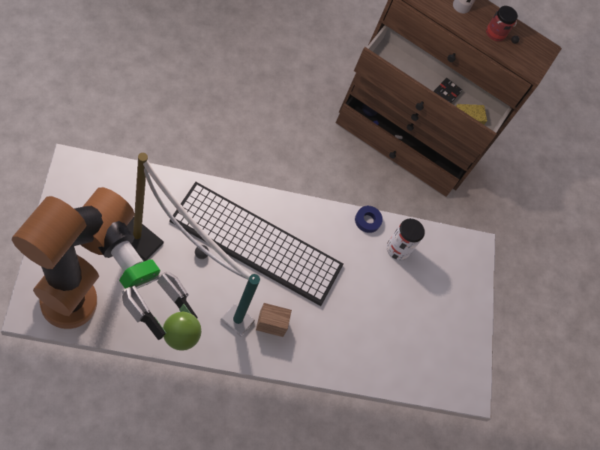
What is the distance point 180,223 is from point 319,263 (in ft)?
1.19

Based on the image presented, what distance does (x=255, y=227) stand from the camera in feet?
7.15

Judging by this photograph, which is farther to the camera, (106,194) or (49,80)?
(49,80)

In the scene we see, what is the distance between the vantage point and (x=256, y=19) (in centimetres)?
356.8

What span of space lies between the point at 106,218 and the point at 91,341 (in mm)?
361

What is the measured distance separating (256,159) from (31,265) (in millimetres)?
1375

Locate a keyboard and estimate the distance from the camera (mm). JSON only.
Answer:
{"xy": [260, 244], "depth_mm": 2164}

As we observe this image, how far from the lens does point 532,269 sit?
3.32 metres

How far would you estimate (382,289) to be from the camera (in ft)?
7.21

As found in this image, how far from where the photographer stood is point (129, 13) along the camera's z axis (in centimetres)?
345.6

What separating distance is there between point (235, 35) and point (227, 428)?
159.4 cm

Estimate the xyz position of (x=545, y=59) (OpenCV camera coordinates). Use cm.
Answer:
(80.0, -53.8, 280.5)

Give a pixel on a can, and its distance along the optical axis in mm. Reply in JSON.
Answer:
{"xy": [405, 238], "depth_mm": 2136}

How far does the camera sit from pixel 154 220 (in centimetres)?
215.3

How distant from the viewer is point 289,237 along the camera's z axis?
218.8cm

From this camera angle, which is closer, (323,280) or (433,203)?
(323,280)

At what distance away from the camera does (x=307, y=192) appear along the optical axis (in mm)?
3269

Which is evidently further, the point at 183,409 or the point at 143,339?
the point at 183,409

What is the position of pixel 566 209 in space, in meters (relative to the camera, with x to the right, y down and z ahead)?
(1.075, -0.062, 3.473)
